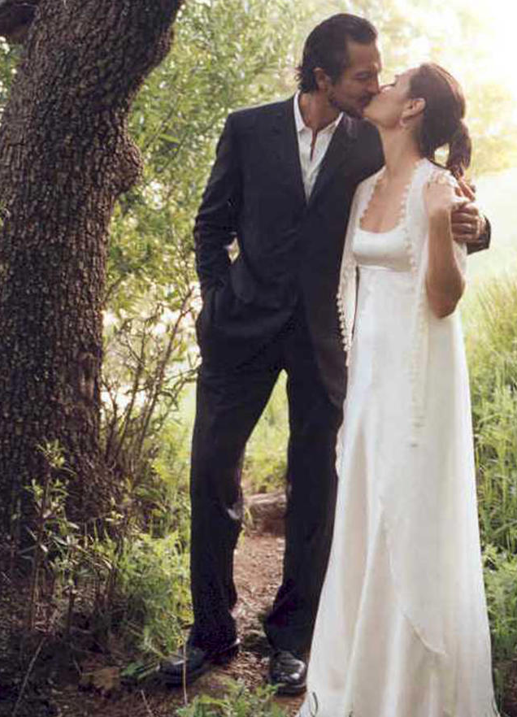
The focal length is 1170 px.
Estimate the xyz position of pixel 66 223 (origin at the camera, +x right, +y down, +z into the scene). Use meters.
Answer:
(-0.85, -0.60, 5.21)

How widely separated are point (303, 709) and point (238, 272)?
167cm

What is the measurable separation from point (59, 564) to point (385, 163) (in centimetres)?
239

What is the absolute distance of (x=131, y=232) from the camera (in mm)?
6790

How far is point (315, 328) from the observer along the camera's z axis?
4613 mm

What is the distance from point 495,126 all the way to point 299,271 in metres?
18.1

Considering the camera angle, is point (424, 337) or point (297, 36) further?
point (297, 36)

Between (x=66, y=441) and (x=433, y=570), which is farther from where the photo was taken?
(x=66, y=441)

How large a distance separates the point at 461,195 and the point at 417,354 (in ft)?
1.87

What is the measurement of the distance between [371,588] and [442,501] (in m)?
0.40

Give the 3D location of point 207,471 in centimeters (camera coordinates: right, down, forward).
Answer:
(-21, 45, 478)

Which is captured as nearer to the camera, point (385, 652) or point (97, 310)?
point (385, 652)

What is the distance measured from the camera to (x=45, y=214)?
5.16 m

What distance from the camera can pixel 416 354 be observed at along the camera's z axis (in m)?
4.07

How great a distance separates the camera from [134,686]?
16.7ft

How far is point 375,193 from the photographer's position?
13.8ft

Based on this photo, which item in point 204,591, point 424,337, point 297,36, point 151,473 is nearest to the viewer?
point 424,337

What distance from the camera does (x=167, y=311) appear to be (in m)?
7.22

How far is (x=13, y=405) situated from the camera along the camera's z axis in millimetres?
5303

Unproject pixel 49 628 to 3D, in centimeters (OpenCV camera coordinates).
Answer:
(-93, 120, 530)

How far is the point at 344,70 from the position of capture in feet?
14.6

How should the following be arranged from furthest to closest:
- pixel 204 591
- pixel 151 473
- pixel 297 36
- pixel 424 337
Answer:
pixel 297 36
pixel 151 473
pixel 204 591
pixel 424 337

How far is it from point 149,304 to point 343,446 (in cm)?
301
